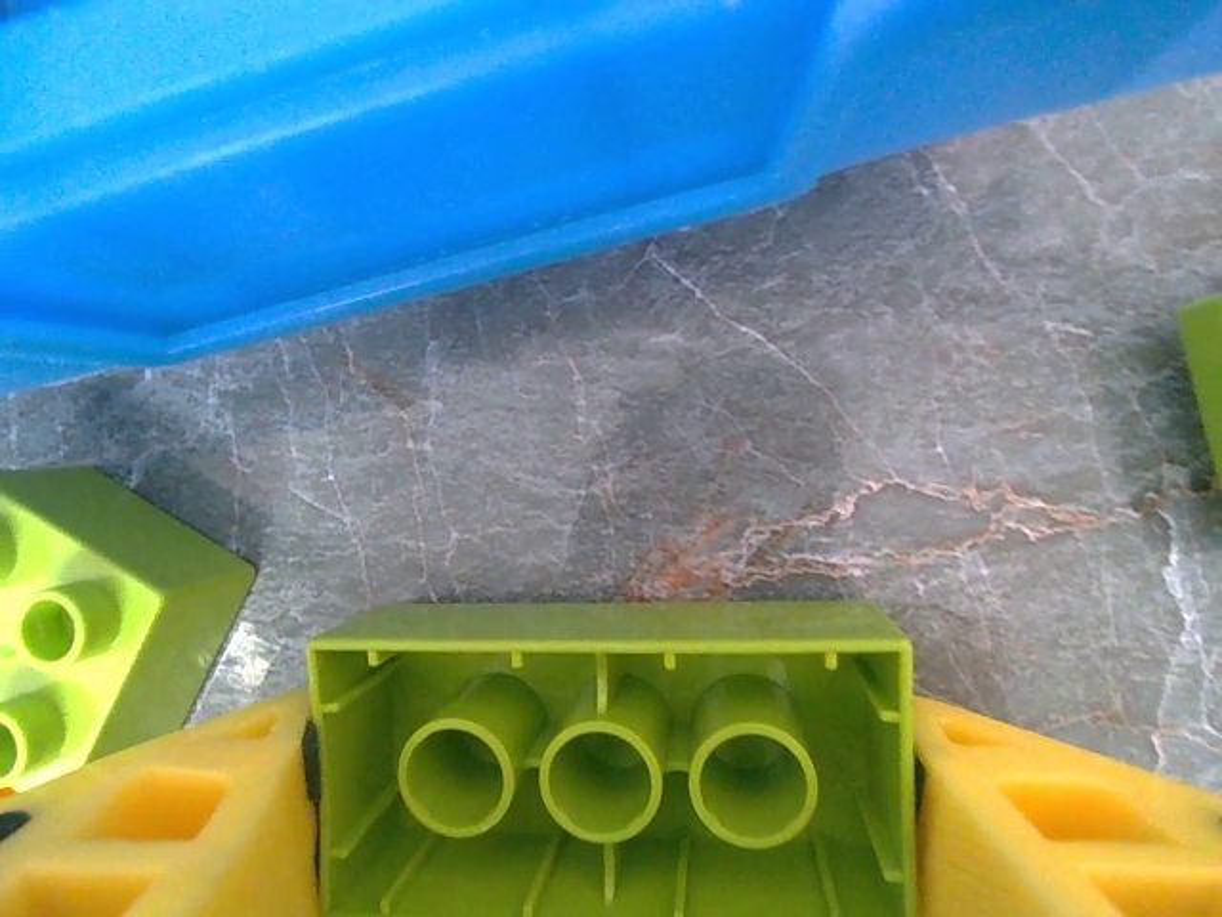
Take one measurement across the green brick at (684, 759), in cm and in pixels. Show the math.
Actual size ≈ 6.4 cm
Edges: (321, 759), (911, 759)
Apparent size = 911 − 321 = 590 px
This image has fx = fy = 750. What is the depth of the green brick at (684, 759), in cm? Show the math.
Depth = focal length × actual size ÷ apparent size = 750 × 6.4 ÷ 590 = 8.1 cm
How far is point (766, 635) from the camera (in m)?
0.08
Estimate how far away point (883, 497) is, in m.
0.10
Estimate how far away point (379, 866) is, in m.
0.09
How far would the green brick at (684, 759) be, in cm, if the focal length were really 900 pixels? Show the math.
Depth = focal length × actual size ÷ apparent size = 900 × 6.4 ÷ 590 = 9.8 cm
